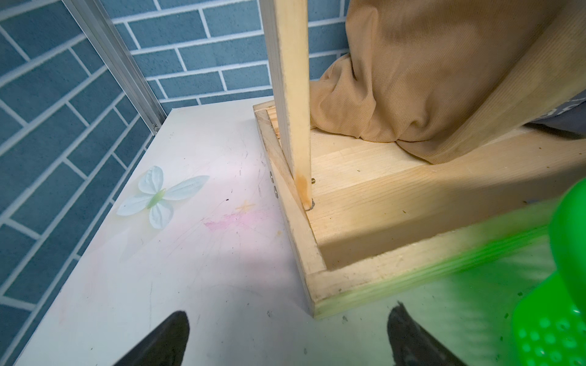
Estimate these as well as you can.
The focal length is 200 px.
Q: At what distance from the camera does the surface at <170, 307> appear, in centimeters? Round it. Number only.
A: 18
Q: At what distance from the camera does the surface at <468, 134> appear, in centimeters? Round it. Number only.
A: 18
Q: At what distance from the camera does the surface at <503, 236> appear, in centimeters? Round it. Number only.
A: 12
Q: At what distance from the camera does the surface at <347, 77> appear, in centimeters? Round it. Number only.
A: 25
Q: At what distance from the camera does the surface at <219, 41> appear, in centimeters? Round it. Number only.
A: 35
Q: At what distance from the camera does the surface at <430, 213> appear, in centimeters? Round it. Number only.
A: 20
